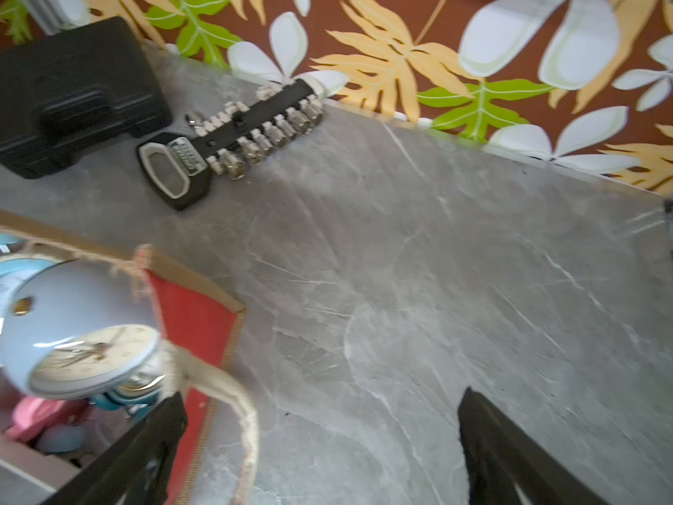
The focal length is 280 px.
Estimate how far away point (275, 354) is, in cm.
36.5
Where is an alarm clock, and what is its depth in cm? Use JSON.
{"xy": [79, 335], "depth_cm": 15.9}
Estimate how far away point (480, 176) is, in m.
0.477
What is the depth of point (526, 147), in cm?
50.7
